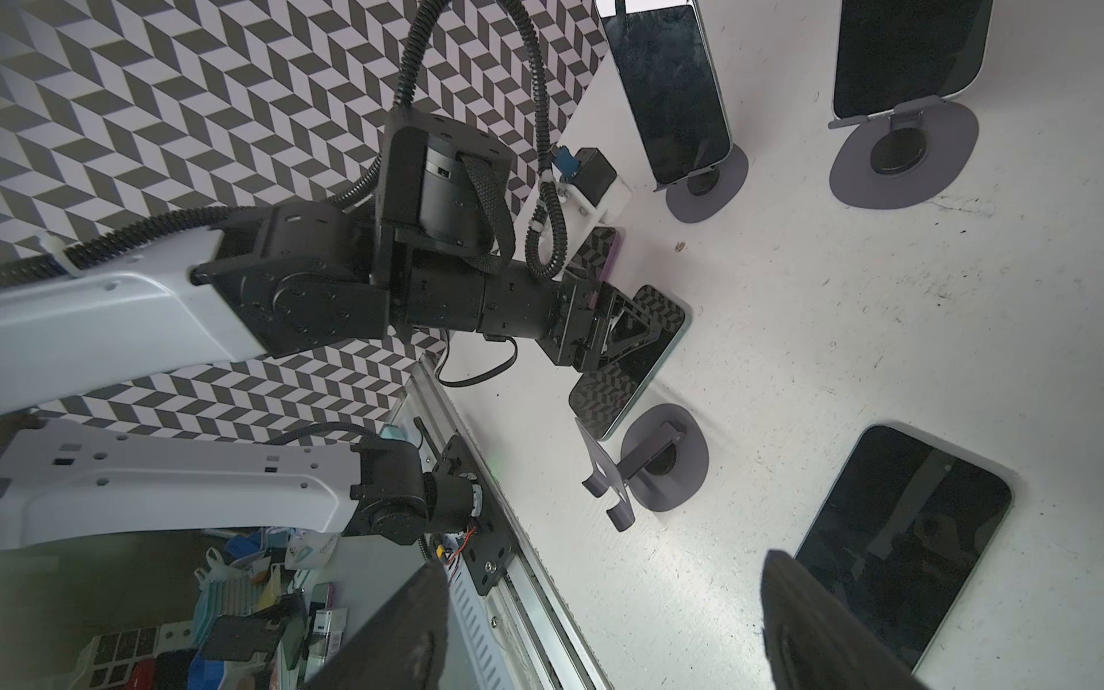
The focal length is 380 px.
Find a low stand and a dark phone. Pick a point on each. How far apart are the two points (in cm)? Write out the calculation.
Low stand: at (661, 468), depth ≈ 32.7 cm
Dark phone: at (914, 509), depth ≈ 21.9 cm
Gap across the image ≈ 12.6 cm
Depth gap = 32.7 − 21.9 = 10.8 cm
Total distance = √(gap across the image² + depth gap²) = √(12.6² + 10.8²) = 16.6 cm
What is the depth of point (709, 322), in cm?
34.5
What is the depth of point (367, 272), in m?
0.242
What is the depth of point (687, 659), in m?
0.278
